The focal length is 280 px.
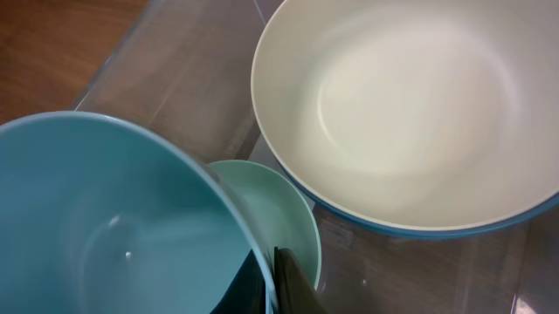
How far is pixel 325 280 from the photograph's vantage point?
21.1 cm

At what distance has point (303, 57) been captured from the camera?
22.4 centimetres

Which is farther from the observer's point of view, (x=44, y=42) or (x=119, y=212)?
(x=44, y=42)

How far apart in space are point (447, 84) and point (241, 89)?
0.617 ft

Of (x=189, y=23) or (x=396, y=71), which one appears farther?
(x=189, y=23)

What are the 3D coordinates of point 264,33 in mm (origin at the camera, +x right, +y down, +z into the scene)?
(-9, -87, 201)

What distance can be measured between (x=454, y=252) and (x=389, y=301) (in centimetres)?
5.9

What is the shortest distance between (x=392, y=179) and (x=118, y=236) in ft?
0.562

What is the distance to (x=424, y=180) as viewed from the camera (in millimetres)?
191

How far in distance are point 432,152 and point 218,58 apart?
9.55 inches

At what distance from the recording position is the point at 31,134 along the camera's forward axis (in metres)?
0.115

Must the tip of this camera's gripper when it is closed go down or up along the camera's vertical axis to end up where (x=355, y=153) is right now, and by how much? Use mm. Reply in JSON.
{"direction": "up", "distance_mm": 36}

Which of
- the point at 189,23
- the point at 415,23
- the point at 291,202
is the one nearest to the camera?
the point at 291,202

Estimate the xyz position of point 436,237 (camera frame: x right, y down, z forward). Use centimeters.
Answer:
(8.1, 4.2, 14.4)

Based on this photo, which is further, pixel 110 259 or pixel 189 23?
pixel 189 23

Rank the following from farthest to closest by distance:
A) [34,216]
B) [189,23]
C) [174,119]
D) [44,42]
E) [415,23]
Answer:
[44,42] → [189,23] → [174,119] → [415,23] → [34,216]

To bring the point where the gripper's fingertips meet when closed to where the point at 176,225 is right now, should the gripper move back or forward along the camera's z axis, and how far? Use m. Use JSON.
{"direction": "forward", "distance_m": 0.043}

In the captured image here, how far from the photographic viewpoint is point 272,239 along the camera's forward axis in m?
0.197

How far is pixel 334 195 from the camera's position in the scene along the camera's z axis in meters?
0.183

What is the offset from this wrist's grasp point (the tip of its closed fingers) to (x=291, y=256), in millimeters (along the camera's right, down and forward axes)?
(4, -5, -12)

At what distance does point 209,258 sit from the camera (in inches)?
5.19

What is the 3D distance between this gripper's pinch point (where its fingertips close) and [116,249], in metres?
0.093

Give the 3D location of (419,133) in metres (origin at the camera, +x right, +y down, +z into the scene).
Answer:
(0.103, -0.017, 0.204)

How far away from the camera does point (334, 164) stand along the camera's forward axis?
0.684 feet

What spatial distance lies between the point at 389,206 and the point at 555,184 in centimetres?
8.1

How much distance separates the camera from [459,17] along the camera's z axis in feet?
0.673

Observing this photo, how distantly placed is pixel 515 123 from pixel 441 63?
2.57 inches
